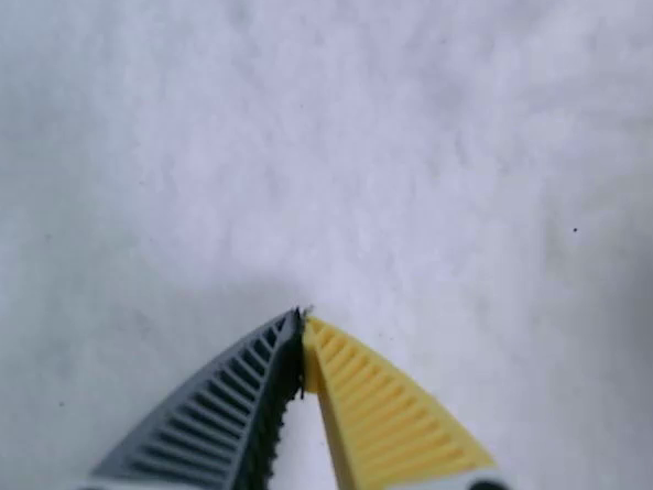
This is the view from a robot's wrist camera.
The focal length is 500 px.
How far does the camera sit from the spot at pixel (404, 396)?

3.9 inches

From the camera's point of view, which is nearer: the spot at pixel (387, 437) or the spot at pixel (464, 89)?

the spot at pixel (387, 437)

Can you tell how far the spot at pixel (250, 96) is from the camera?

6.0 inches

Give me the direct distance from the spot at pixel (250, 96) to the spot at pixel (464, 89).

2.6 inches

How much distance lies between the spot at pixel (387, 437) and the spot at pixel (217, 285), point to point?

2.9 inches

